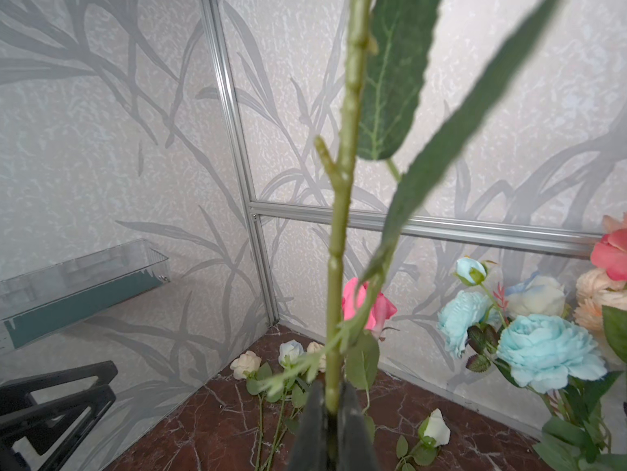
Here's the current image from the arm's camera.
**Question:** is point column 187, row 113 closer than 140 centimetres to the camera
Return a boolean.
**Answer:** true

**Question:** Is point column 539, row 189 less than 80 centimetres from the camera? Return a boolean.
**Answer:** true

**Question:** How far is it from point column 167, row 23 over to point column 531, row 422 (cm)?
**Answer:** 114.2 centimetres

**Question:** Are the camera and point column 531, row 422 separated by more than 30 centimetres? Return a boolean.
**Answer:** true

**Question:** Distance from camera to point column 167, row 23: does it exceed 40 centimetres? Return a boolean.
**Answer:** true

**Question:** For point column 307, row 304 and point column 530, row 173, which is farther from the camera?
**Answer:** point column 307, row 304

